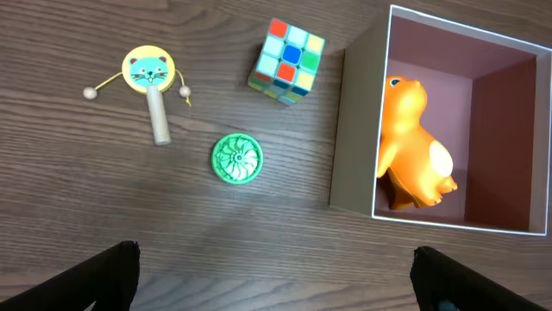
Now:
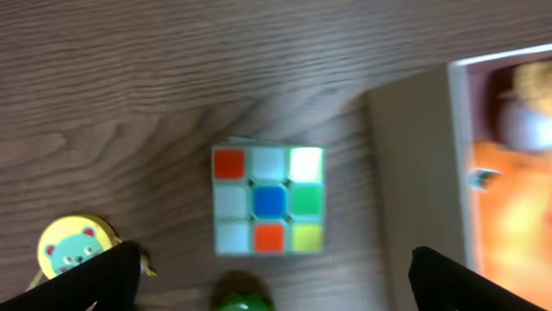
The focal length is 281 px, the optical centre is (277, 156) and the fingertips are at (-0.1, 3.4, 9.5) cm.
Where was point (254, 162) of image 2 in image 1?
[290, 33]
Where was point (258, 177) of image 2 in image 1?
[290, 41]
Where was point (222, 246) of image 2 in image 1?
[261, 67]
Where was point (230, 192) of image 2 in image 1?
[274, 42]
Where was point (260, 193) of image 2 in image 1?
[288, 48]
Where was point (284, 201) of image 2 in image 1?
[298, 57]
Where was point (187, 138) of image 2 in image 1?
[241, 33]
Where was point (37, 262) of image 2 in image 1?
[120, 66]
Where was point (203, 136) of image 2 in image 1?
[251, 36]
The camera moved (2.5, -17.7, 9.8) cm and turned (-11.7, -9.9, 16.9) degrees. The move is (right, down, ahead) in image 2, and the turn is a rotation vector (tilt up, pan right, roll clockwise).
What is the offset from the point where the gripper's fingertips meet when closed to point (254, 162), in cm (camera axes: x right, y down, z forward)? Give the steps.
Match in image 1: (290, 33)
Lens distortion: small
Corrected for the turn = (290, 33) rotated by (11.7, 9.9, -16.9) degrees = (293, -51)
Shift in y = -51 - 162 = -213 px
Pixels from centre = -51 - 156 = -207 px
Depth = (focal length * move down - pixels from centre * move ahead) / shift = (281 * (-17.7) - (-207) * 9.8) / (-213) = (-4973.7 - (-2028.6)) / (-213) = -2945.1 / (-213) = 13.8 cm
Right of the camera = (x - centre x) * depth / focal length = (254 - 277) * 13.8 / 281 = -1.1 cm
Down from the camera = (y - centre y) * depth / focal length = (162 - 156) * 13.8 / 281 = 0.3 cm
Offset = (right, down, depth) - fingertips = (-1.1, 0.3, 13.8) - (-0.1, 3.4, 9.5) = (-1.0, -3.1, 4.3) cm
Is that point where the fingertips would close? no
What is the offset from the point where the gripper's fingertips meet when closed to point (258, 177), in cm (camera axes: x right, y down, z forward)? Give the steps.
Match in image 1: (290, 41)
Lens distortion: small
Corrected for the turn = (290, 41) rotated by (11.7, 9.9, -16.9) degrees = (295, -41)
Shift in y = -41 - 177 = -218 px
Pixels from centre = -41 - 156 = -197 px
Depth = (focal length * move down - pixels from centre * move ahead) / shift = (281 * (-17.7) - (-197) * 9.8) / (-218) = (-4973.7 - (-1930.6)) / (-218) = -3043.1 / (-218) = 14.0 cm
Right of the camera = (x - centre x) * depth / focal length = (258 - 277) * 14.0 / 281 = -0.9 cm
Down from the camera = (y - centre y) * depth / focal length = (177 - 156) * 14.0 / 281 = 1.0 cm
Offset = (right, down, depth) - fingertips = (-0.9, 1.0, 14.0) - (-0.1, 3.4, 9.5) = (-0.8, -2.4, 4.5) cm
Is that point where the fingertips would close? no
